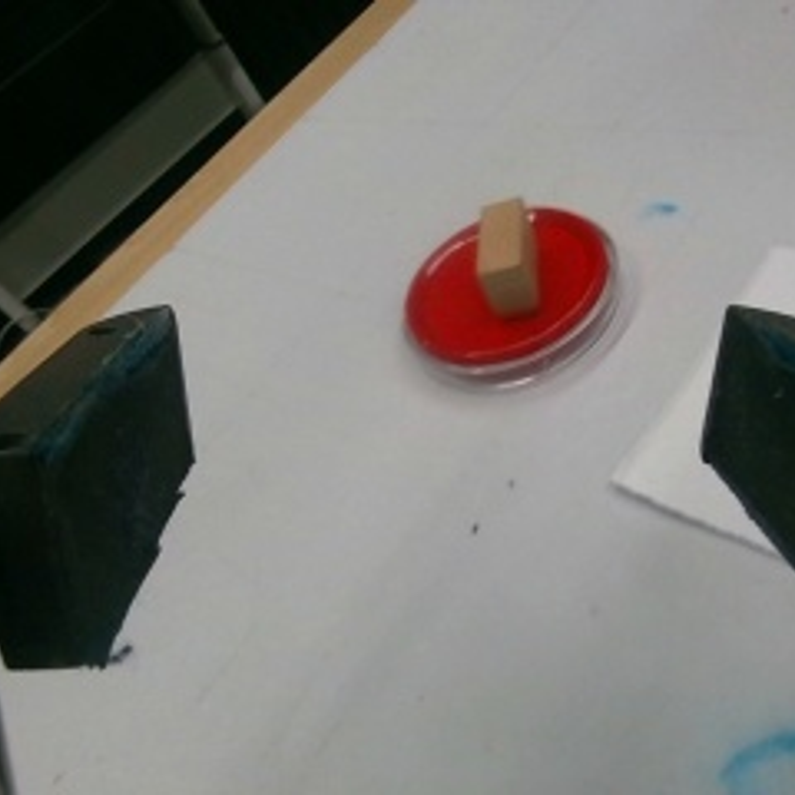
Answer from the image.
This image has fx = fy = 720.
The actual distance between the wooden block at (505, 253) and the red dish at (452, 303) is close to 38 mm.
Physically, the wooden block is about 40 mm in length.
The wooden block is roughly 19 mm across.
